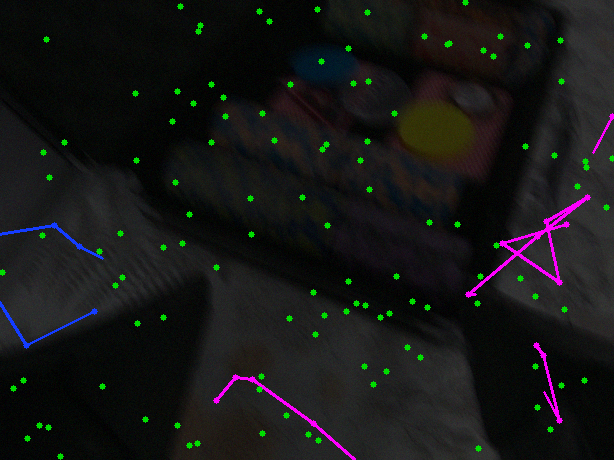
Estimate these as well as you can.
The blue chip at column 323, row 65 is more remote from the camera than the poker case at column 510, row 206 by 98 millimeters.
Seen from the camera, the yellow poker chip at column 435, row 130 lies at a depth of 265 millimeters.
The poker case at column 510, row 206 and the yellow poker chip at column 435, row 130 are 77 millimeters apart.
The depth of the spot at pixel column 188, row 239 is 261 millimeters.
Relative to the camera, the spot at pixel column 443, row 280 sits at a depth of 193 millimeters.
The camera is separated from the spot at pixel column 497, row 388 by 108 millimeters.
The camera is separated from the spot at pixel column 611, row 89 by 315 millimeters.
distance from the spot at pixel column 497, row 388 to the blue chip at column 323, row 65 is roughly 269 millimeters
